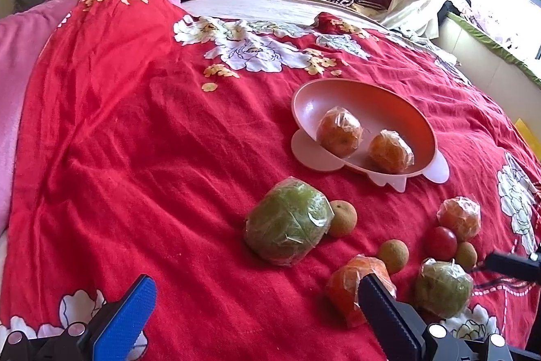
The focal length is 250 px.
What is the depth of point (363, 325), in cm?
13.3
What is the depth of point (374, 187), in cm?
18.9
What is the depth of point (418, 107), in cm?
26.9
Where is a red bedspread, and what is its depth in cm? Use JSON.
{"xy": [145, 159], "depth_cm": 19.7}
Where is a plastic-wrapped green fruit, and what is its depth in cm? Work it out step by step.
Location: (291, 220)
Endpoints: (259, 255), (317, 190)
Span in the image = √((317 - 259)² + (255 - 190)²) = 87 px
Actual span ≈ 5.2 cm
Distance from the camera = focal length × actual span / span in the image = 250 × 5.2 / 87 = 14.9 cm
